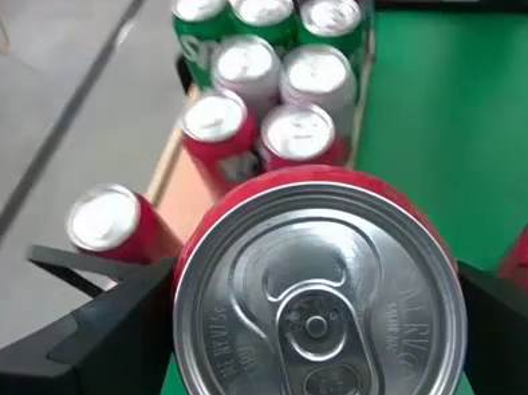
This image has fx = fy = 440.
Q: Which way, left or right, should you tell someone standing behind the camera and facing the same way to turn so the red can near <117, 230> is straight ahead?
A: left
Q: Suppose the picture is drawn on a screen starting at its top row. Which shows up first, the Sprite can near <201, 8> or the red can near <117, 230>?
A: the Sprite can
Q: To shift the view from the red can near <117, 230> toward the Sprite can near <201, 8>, should the camera pan left or right?
A: right
Q: If the screen darkens row by row starting at the top, which of the red can near <117, 230> or the Sprite can near <201, 8> goes dark first?
A: the Sprite can
